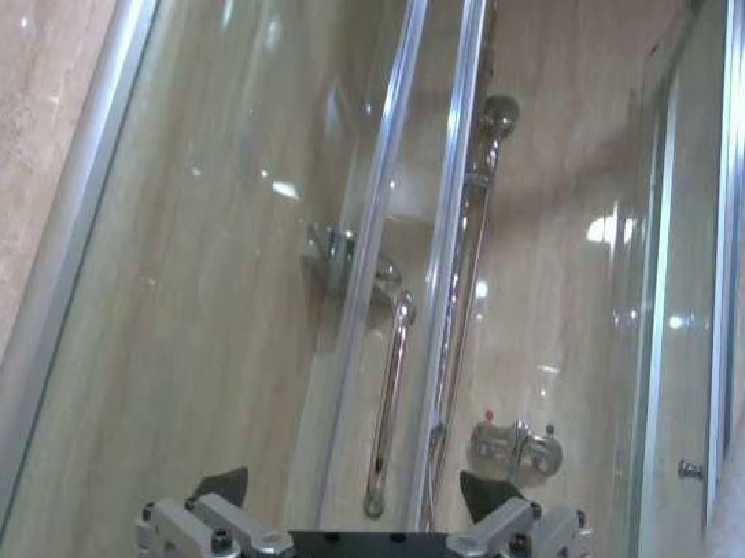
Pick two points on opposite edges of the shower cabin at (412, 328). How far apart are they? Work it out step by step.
Physical size ≈ 93.1 cm
Edge pixels: (15, 328), (731, 328)
Size in the image = 731 - 15 = 716 px
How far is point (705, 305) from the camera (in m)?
0.674
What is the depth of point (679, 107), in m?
0.946
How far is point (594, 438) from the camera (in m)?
0.978
